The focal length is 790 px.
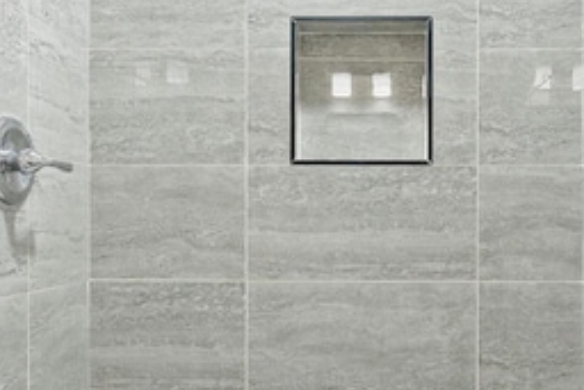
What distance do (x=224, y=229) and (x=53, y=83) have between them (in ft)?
1.65

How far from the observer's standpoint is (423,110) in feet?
6.33

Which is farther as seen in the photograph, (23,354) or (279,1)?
(279,1)

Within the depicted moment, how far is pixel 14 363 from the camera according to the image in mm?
1586

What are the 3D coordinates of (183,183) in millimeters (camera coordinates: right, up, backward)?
(-257, 25, -1948)

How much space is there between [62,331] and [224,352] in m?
0.37

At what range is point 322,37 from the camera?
1.97 meters

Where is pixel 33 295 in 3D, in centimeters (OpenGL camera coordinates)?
(-53, -21, -167)

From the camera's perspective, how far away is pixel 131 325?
6.39 feet

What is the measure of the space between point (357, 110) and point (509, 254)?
1.69 ft

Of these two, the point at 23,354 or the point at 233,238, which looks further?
the point at 233,238

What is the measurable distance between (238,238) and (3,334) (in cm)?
59

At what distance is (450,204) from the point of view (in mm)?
1880

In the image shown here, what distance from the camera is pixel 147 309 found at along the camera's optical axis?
1.94m

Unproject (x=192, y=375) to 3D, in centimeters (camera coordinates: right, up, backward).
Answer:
(-24, -44, -193)

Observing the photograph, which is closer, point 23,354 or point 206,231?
point 23,354

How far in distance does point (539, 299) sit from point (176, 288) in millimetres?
883

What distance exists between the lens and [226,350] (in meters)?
1.92

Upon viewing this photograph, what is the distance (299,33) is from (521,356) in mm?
962

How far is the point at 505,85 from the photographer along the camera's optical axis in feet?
6.15

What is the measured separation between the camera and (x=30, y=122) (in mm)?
1680
